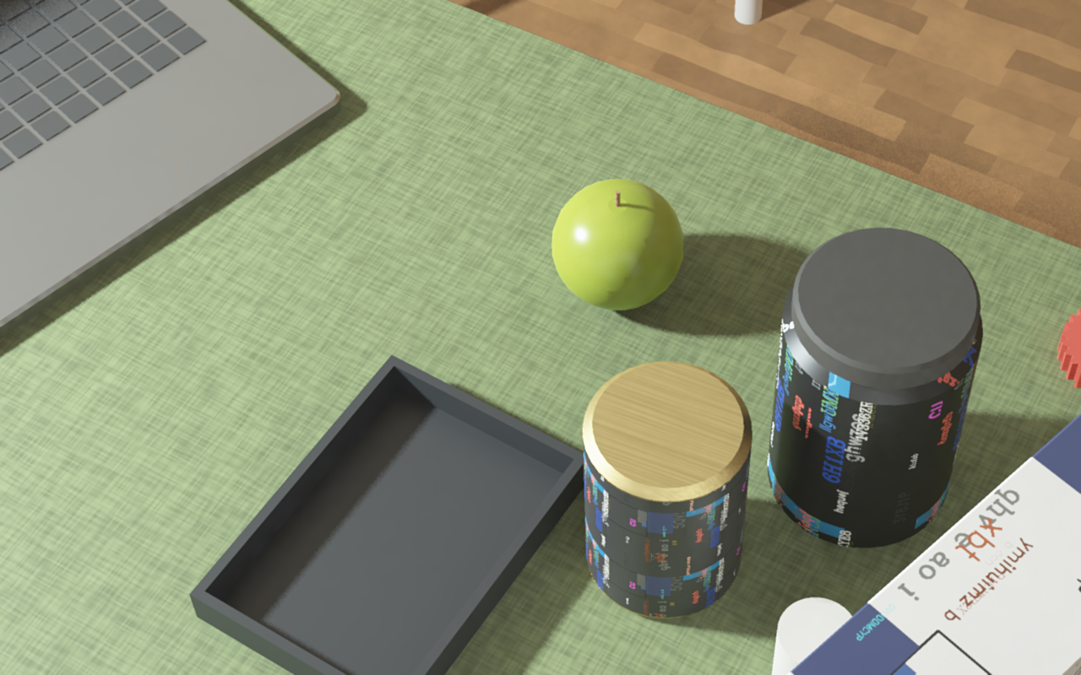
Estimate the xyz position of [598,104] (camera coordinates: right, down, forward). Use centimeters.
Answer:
(3.3, -13.2, 115.6)

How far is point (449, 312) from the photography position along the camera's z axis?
3.509ft

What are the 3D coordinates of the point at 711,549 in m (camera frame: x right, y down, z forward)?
(0.076, 0.095, 0.913)

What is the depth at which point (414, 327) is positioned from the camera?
106.4 centimetres

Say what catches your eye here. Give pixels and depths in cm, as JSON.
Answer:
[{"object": "jar", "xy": [872, 386], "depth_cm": 87.1}, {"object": "tray", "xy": [392, 533], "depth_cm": 98.6}]

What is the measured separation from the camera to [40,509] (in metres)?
1.004

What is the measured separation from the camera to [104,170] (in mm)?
1121

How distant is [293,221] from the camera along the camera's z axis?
1.111m

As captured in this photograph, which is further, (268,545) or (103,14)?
(103,14)

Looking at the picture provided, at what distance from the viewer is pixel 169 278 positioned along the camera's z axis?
1089 millimetres

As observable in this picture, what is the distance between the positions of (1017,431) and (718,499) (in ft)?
0.685

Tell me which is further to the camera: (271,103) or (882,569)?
(271,103)

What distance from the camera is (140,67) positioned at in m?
1.167

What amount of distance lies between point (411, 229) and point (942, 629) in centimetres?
54.6

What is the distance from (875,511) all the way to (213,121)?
0.440 m

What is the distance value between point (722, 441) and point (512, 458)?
0.158m

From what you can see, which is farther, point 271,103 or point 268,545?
point 271,103

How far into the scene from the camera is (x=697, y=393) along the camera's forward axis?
89.9cm
